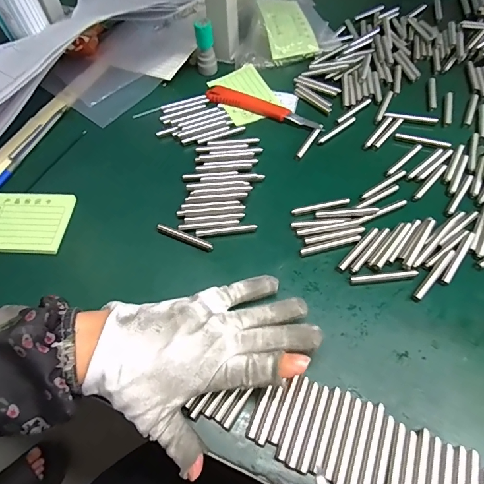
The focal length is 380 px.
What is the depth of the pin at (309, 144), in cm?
41.8
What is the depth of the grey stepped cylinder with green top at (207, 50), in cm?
47.2
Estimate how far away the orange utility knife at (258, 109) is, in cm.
44.8
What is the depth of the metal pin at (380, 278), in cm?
32.6
